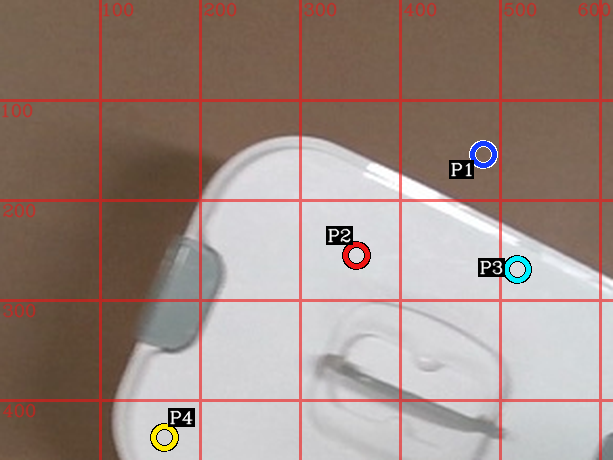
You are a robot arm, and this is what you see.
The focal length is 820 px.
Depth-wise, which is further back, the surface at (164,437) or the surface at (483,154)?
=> the surface at (483,154)
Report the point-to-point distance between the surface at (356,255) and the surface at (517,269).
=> 10.6 cm
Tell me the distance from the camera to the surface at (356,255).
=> 48.8 cm
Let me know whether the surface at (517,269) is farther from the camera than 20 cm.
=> yes
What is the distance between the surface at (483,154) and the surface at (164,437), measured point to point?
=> 35.5 cm
